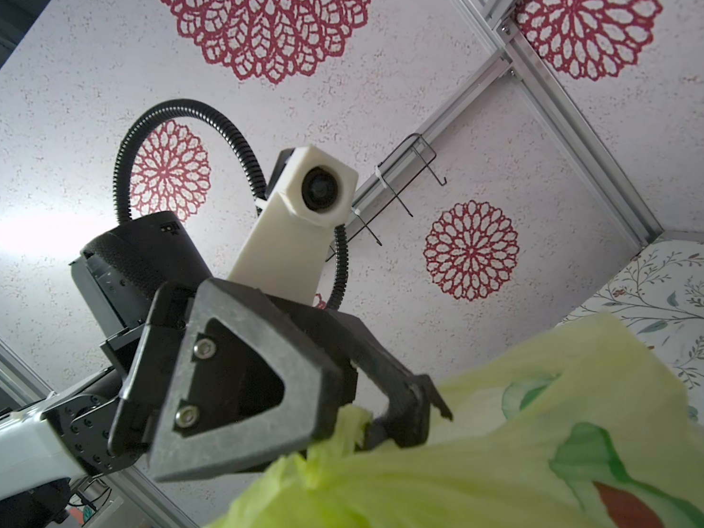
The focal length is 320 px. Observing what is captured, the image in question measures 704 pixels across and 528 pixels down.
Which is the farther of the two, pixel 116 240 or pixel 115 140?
pixel 115 140

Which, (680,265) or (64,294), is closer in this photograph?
(680,265)

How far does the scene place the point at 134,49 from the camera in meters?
0.55

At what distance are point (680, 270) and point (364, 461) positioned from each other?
1.820 ft

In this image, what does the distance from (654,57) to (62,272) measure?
96.2cm

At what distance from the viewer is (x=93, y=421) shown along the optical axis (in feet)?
0.74

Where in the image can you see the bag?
(503, 480)

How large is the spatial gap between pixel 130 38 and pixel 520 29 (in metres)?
0.64

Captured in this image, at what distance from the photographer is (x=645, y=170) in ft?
1.53

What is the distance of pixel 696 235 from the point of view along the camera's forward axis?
1.451 ft

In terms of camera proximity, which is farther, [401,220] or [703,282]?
[401,220]

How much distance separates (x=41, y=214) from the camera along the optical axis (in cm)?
60.6

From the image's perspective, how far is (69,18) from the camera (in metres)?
0.55

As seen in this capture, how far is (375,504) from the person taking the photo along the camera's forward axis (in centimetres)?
7.0

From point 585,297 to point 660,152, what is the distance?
25.2cm

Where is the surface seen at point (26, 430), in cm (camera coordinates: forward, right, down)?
(25.4, -25.0, 12.0)

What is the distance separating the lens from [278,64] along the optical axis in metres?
0.54

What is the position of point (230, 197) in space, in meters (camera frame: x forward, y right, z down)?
(0.583, -0.217, -0.111)
